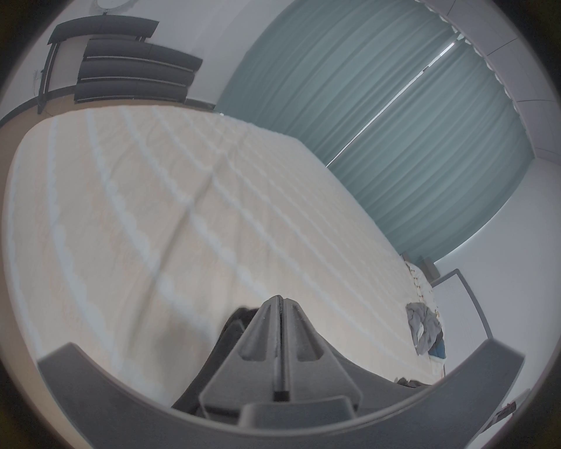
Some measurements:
Compare the depth of the point at (325,184) and the point at (193,352); which is closer to the camera? Answer: the point at (193,352)
depth from camera for the point at (353,136)
Measure in feet. Answer: 4.0 ft
What depth would a depth sensor at the camera report for the point at (267,96), in feet? Answer: 4.5 ft
If I drew a straight line from the point at (311,149) to the point at (294,335), how long would it be, in feet? Answer: 5.3 ft
Compare the depth of the point at (311,149) and the point at (294,335); which is closer to the camera? Answer: the point at (294,335)
What depth would a depth sensor at the camera report for the point at (259,109), in feet? Answer: 4.8 ft
